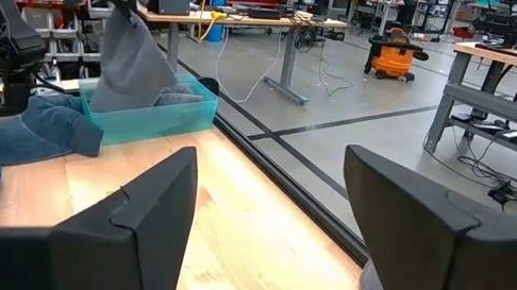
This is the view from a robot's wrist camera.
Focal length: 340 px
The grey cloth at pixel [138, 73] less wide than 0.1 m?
No.
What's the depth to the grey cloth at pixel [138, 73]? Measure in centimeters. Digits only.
63.5
